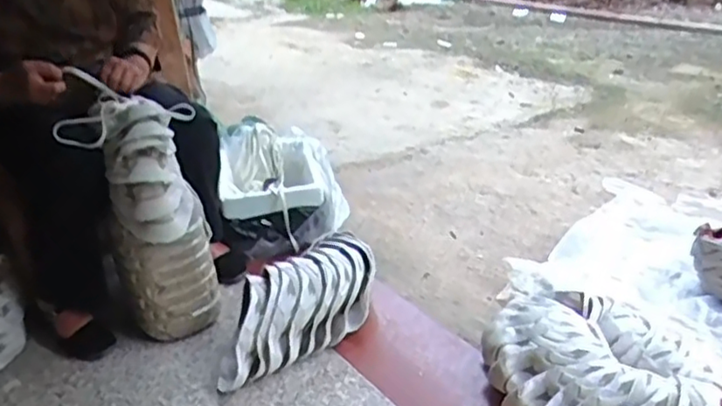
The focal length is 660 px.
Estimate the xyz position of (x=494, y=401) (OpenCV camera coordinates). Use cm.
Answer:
(23.2, 34.4, 113.9)

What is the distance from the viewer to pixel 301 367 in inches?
49.90

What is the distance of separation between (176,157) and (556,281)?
879mm

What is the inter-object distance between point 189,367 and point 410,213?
849mm

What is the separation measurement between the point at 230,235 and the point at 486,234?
704 millimetres

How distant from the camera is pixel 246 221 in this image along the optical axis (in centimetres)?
166.4

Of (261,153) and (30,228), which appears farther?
(261,153)

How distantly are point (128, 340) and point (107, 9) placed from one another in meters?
0.796

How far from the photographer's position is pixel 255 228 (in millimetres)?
1665

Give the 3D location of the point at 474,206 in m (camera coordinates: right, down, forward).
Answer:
(0.348, 0.009, 2.015)

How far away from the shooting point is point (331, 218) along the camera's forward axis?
5.539ft

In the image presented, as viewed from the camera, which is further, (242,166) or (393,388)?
(242,166)

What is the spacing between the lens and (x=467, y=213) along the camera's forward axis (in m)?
1.972

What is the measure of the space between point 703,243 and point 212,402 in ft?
3.712

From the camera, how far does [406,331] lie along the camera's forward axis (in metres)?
1.331

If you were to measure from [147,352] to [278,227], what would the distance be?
453 mm

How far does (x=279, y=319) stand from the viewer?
1253 mm

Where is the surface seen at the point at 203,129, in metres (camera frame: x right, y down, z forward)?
(-0.350, -0.164, 1.454)

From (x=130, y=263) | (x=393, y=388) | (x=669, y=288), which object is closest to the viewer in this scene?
(x=393, y=388)

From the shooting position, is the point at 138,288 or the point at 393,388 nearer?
the point at 393,388

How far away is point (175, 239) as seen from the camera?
1265mm

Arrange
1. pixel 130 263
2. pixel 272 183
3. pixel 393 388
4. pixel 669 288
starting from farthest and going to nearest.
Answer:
pixel 272 183 → pixel 669 288 → pixel 130 263 → pixel 393 388

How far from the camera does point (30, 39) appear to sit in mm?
1465
